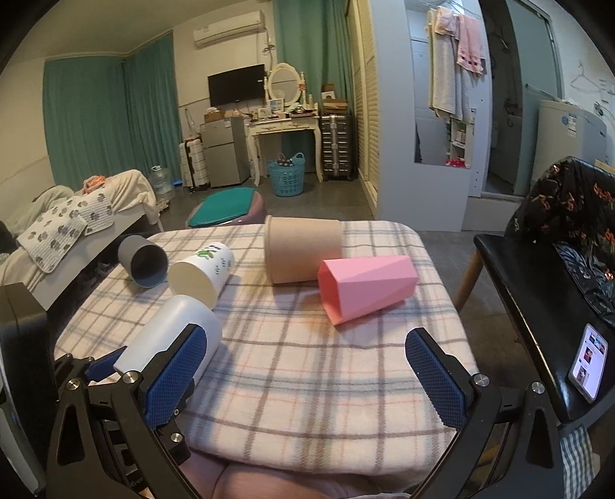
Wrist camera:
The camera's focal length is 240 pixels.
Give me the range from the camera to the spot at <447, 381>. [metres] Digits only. 0.064
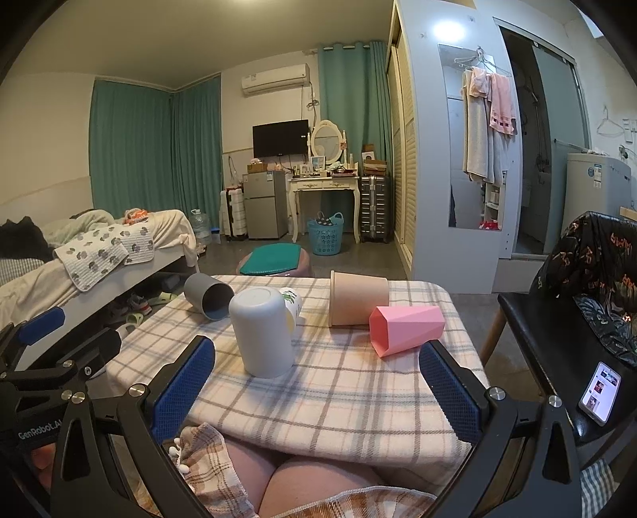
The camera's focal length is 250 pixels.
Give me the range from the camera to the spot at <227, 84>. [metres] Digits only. 2.599
